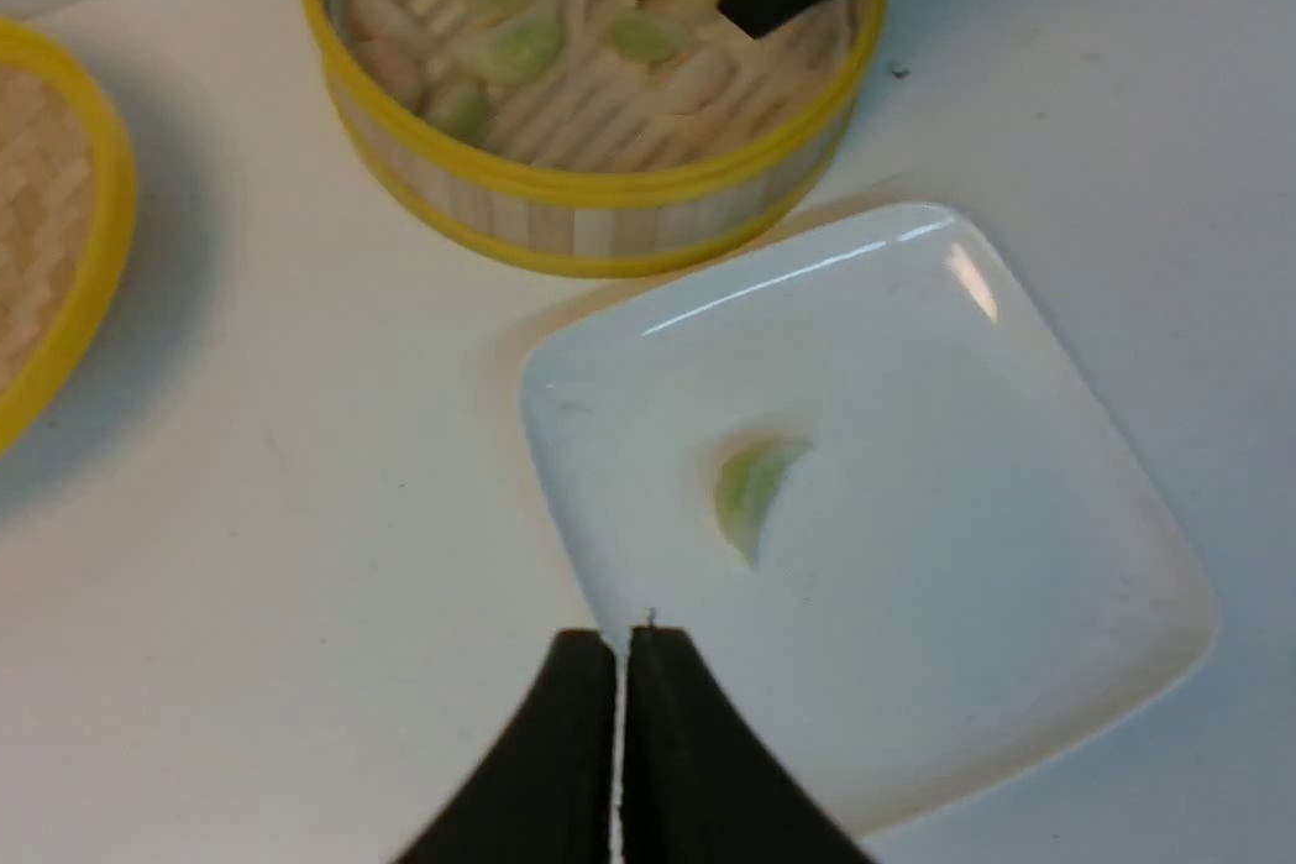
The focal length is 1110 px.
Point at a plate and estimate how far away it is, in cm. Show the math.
Pixel: (966, 612)
Edge pixels: (733, 260), (994, 783)
Size in the image = sqrt((994 - 733)^2 + (783 - 260)^2) = 585 px
True size ≈ 24.2 cm
Depth = focal length * true size / size in the image = 1110 * 24.2 / 585 = 45.9 cm
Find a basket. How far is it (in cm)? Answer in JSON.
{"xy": [565, 223], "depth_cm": 47.0}
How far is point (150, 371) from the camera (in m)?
0.482
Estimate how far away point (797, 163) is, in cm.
48.8
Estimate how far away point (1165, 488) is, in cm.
48.9
